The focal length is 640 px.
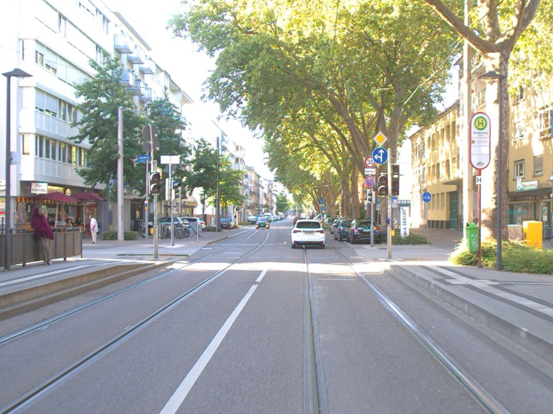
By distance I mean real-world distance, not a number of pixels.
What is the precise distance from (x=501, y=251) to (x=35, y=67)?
3198 cm

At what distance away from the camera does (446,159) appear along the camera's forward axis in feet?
231

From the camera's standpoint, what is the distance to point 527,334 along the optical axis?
22.6 feet

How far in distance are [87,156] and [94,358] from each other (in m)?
43.4

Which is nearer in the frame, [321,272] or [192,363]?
[192,363]

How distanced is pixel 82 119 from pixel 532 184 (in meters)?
32.0

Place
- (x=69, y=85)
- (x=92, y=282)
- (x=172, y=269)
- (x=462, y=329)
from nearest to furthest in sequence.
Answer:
1. (x=462, y=329)
2. (x=92, y=282)
3. (x=172, y=269)
4. (x=69, y=85)

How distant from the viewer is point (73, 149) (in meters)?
45.9

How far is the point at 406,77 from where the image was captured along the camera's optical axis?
113ft

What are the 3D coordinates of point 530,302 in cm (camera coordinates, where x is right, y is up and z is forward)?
(367, -132, 907)

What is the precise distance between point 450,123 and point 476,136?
54.3 m

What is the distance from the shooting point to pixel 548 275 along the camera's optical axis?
14191mm

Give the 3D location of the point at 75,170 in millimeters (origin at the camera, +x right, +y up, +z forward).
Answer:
(-13057, 2282, 42897)

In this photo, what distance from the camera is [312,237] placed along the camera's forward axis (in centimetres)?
3180

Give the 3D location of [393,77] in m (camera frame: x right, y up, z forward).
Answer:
(6.28, 6.61, 34.05)

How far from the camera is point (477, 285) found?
11.3 metres

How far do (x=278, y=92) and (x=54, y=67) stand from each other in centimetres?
1551

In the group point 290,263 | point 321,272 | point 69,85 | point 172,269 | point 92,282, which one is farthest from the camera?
point 69,85

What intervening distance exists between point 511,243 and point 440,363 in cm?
1152

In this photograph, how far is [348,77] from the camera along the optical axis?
1310 inches

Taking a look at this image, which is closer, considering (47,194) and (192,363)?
(192,363)

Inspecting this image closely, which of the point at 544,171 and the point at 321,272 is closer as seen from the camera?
the point at 321,272

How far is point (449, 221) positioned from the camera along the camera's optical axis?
70.5 meters
